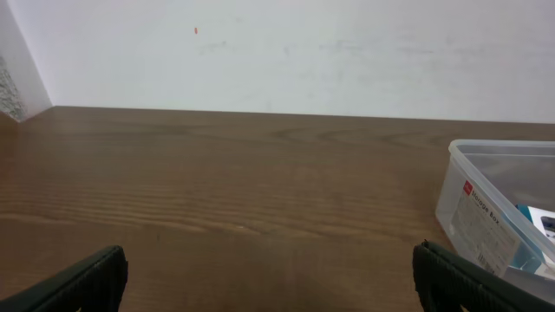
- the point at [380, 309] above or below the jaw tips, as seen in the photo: Below.
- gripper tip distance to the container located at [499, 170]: 36 cm.
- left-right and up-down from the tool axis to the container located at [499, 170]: Right 27 cm and down 9 cm.
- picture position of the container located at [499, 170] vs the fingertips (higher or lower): Higher.
